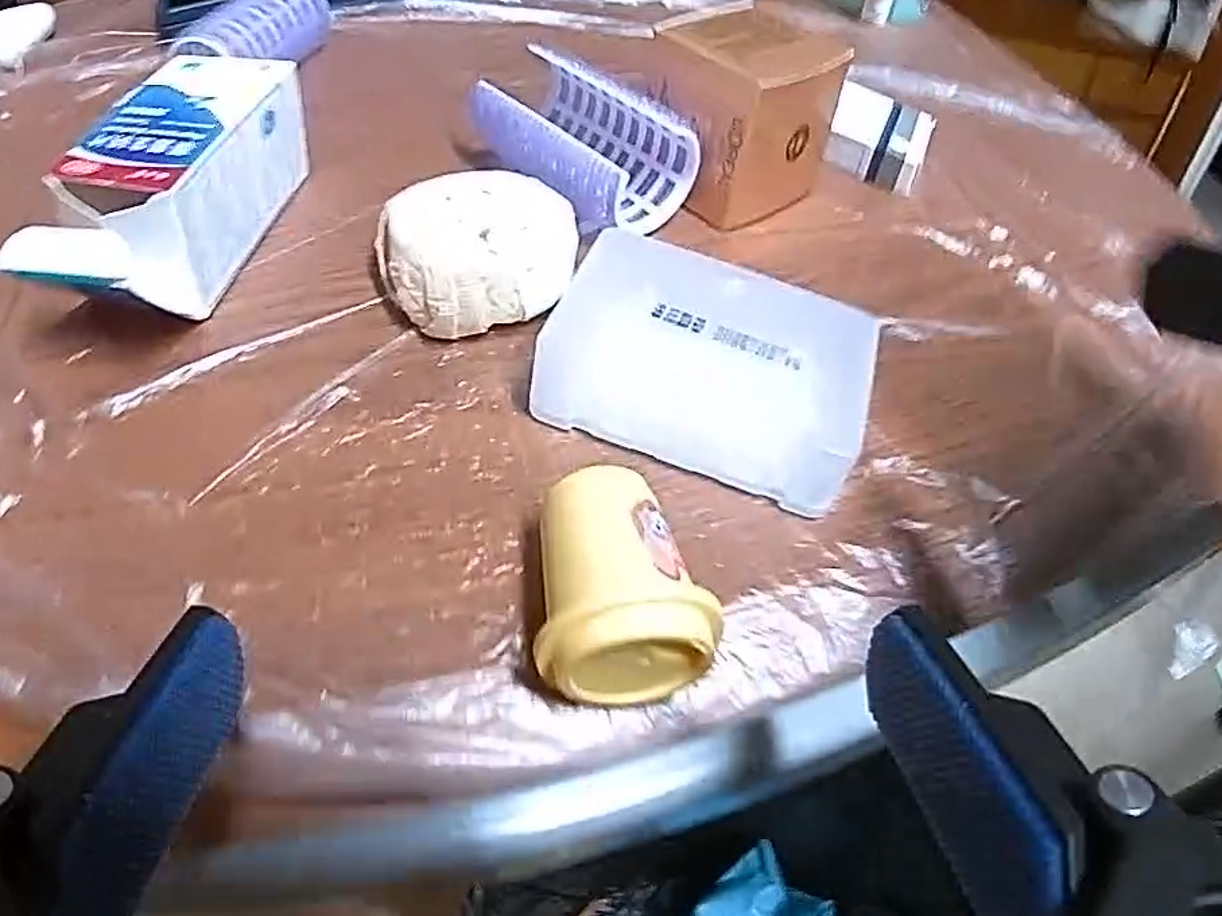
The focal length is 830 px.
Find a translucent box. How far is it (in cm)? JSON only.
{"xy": [708, 368], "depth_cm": 19.2}
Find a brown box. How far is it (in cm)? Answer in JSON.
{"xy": [755, 125], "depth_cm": 23.8}
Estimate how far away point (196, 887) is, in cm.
11.2
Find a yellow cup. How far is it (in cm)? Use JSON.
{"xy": [620, 590], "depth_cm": 14.3}
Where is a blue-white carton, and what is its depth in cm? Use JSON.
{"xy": [182, 173], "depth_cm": 19.4}
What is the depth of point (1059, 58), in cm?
157.2
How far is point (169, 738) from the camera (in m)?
0.086
